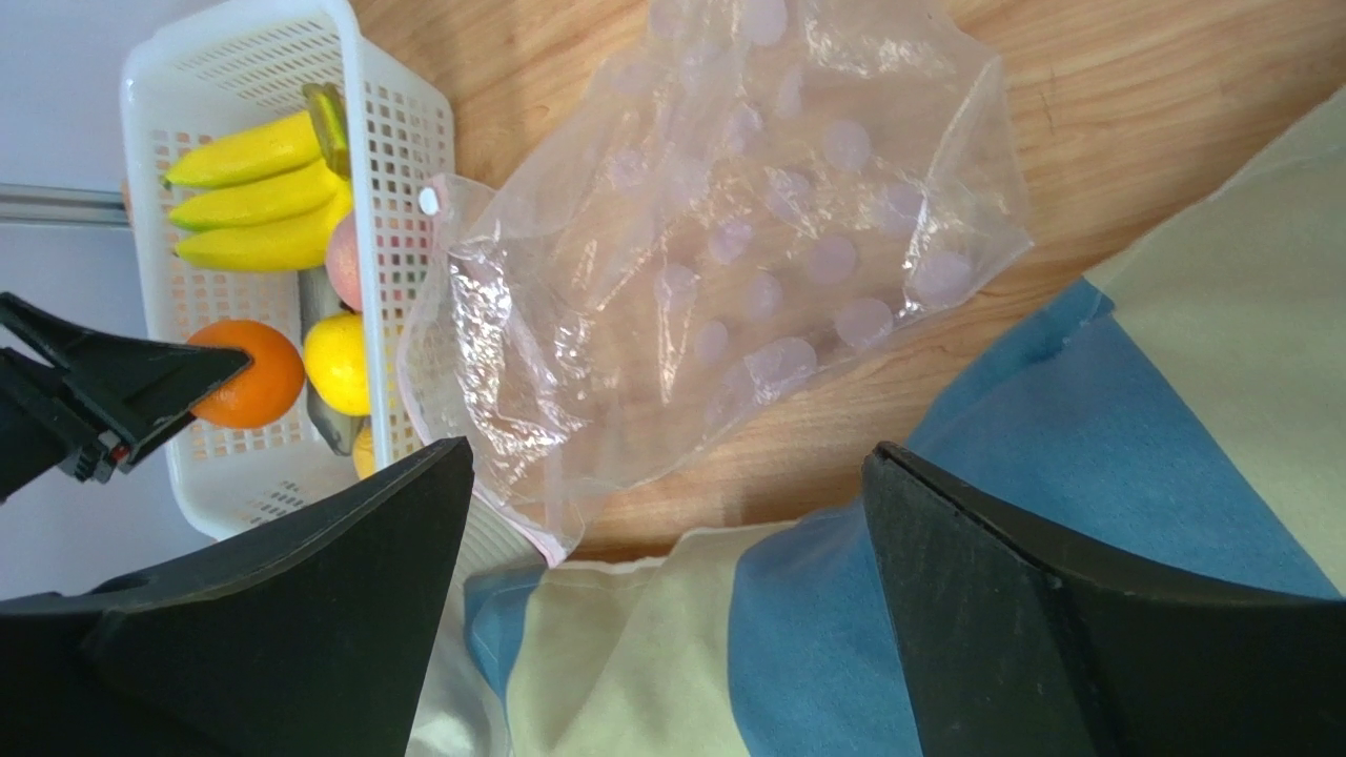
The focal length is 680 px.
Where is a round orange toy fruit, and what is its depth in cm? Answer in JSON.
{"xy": [245, 406], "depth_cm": 44.1}
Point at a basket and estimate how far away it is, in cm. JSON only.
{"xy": [217, 72], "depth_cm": 45.0}
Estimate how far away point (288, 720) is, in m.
0.080
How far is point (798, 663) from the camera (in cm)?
21.8
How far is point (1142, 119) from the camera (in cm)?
27.2
